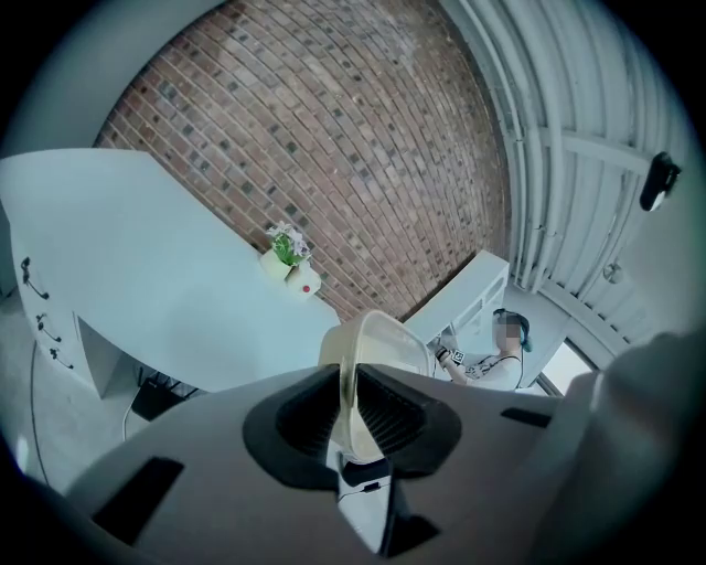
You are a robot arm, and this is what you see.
Seen from the camera, the point at (196, 272) lies at a depth of 308 millimetres.
The distance from the point at (340, 252) to the point at (351, 189) is 302 millimetres.
The picture puts the point at (258, 264) at a depth of 585 millimetres.
